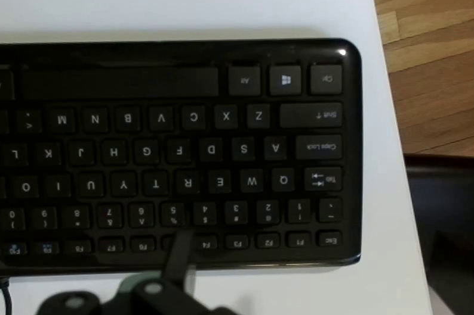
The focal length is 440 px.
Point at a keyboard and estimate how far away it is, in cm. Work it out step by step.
Pixel: (40, 154)
Opposite edges: (98, 43), (103, 272)
Apparent span = √((103 - 98)² + (272 - 43)²) = 229 px
Actual span ≈ 13.6 cm
Distance = focal length · actual span / apparent span = 440 · 13.6 / 229 = 26.1 cm
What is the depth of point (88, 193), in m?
0.26
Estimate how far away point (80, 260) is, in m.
0.27
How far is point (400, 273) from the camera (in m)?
0.30
